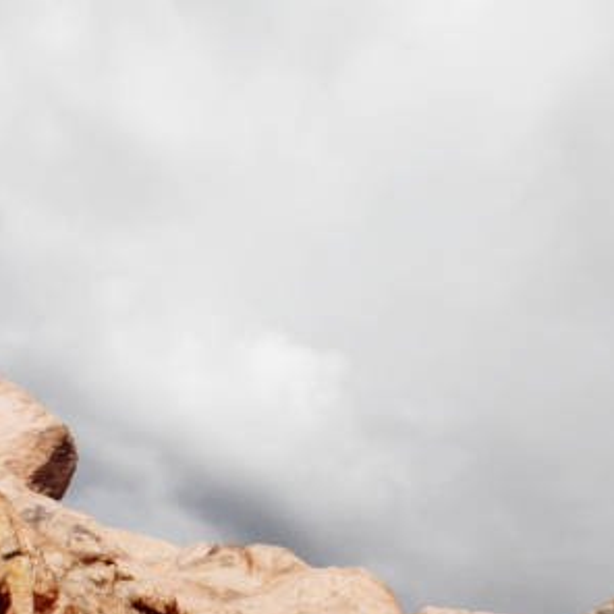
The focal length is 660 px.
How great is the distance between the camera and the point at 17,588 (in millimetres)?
14910

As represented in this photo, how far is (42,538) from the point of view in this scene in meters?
39.8

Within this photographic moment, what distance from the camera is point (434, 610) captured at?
2535cm

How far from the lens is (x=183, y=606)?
42.6 m

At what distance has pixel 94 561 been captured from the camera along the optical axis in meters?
41.7

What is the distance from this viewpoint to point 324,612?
32136 mm
